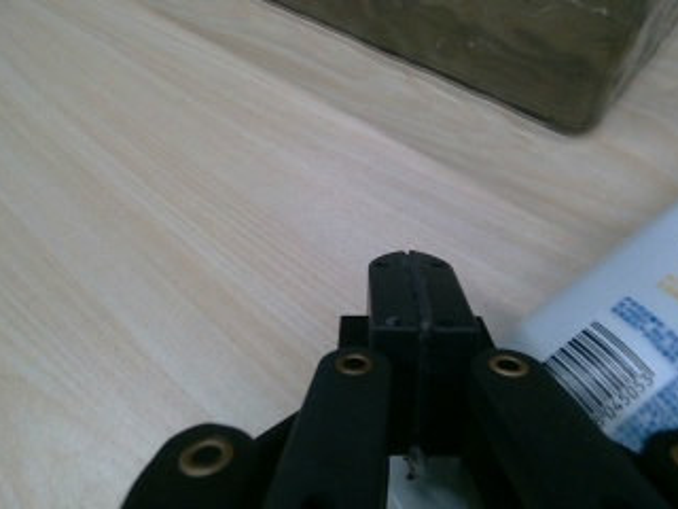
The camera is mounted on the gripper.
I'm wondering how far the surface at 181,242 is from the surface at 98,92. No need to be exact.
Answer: Close to 10cm.
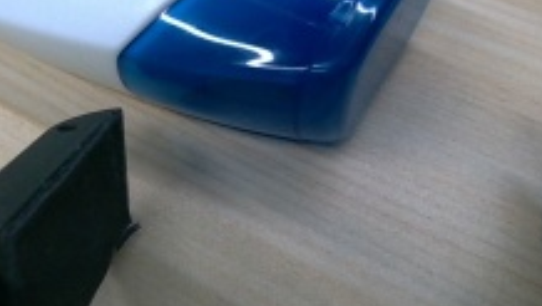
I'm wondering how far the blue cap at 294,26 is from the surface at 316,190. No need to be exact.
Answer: Close to 3cm.
